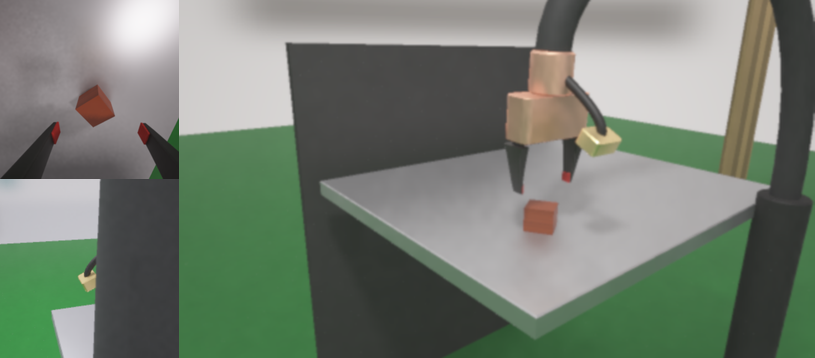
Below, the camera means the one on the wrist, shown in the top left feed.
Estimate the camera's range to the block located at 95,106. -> 0.128 metres
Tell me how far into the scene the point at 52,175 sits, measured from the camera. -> 0.306 metres
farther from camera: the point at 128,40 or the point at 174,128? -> the point at 174,128
